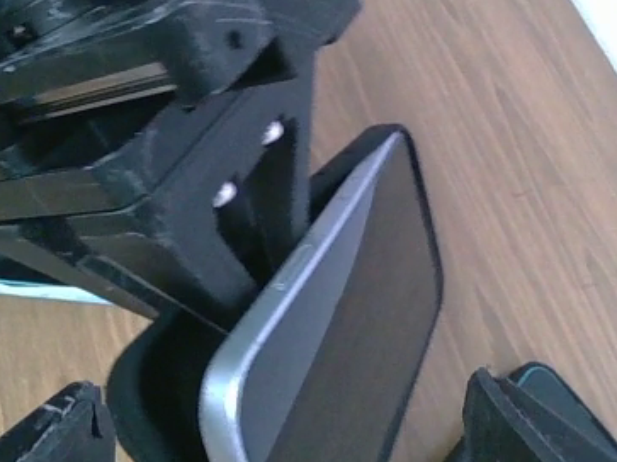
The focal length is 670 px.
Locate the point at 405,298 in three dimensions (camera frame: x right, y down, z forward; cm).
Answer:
(3.2, 2.2, 22.5)

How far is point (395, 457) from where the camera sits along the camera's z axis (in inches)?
12.09

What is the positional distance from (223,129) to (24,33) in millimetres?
38

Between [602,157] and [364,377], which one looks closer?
[364,377]

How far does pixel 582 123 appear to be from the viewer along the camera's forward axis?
465 millimetres

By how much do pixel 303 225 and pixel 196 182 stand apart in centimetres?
5.2

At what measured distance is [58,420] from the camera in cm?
8.1

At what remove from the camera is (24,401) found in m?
0.258

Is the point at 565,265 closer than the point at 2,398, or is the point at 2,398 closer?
the point at 2,398

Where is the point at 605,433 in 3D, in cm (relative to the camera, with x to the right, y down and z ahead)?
(15.0, 10.2, 34.5)

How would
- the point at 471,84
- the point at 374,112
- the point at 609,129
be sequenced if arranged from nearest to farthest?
the point at 374,112 → the point at 471,84 → the point at 609,129

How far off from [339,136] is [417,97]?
70mm

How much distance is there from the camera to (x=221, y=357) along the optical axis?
125 millimetres

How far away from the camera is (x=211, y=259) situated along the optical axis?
0.126m

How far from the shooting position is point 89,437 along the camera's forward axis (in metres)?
0.084

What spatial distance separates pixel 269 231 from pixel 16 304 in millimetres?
160

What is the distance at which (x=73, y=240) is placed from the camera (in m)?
0.135

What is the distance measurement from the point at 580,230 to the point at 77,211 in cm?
37.0

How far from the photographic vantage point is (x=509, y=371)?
35.1 cm

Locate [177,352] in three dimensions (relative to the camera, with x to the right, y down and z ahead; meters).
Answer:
(-0.027, 0.025, 0.139)

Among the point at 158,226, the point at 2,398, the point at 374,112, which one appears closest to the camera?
the point at 158,226

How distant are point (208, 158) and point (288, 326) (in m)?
0.041

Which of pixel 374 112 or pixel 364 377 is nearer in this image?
pixel 364 377
